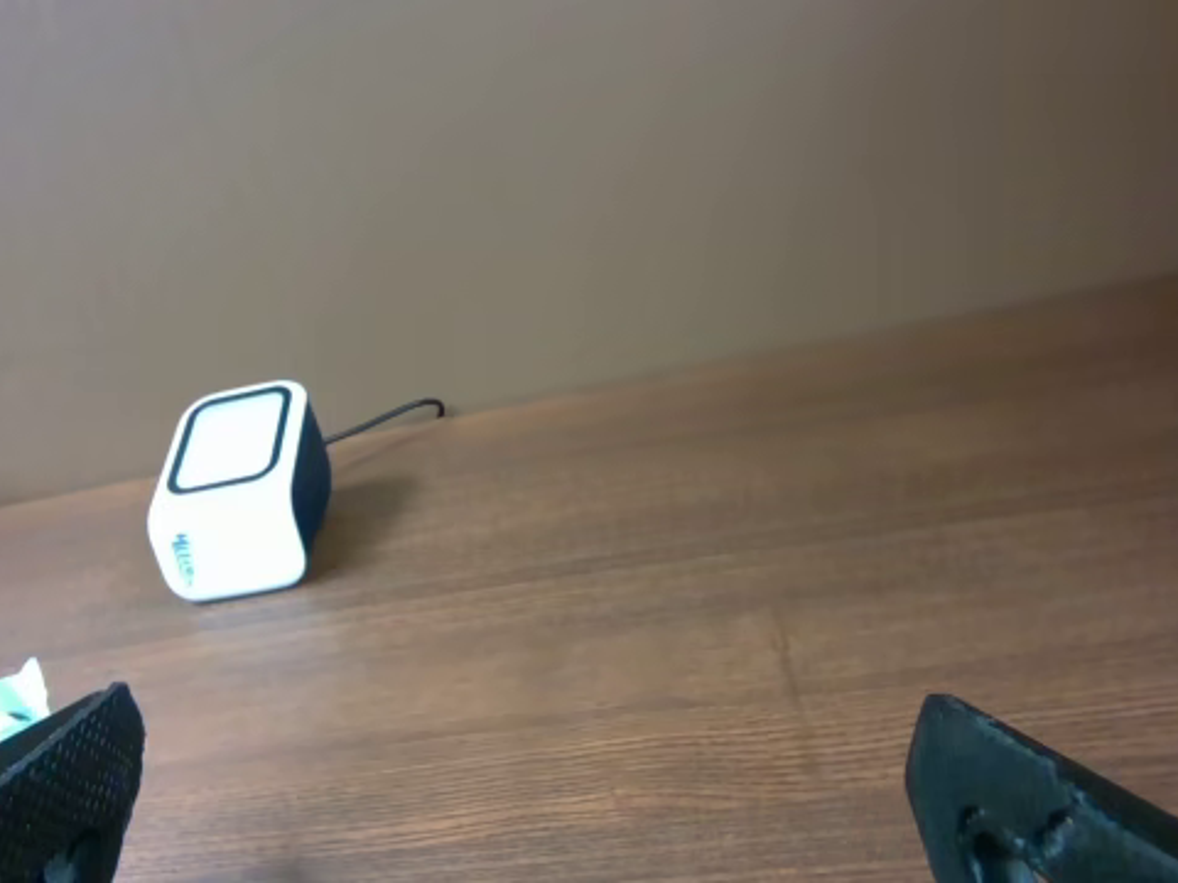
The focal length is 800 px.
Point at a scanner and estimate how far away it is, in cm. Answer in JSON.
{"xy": [239, 491], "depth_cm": 45.5}
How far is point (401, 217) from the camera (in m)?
0.568
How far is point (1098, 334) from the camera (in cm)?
52.0
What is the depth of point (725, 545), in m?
0.413
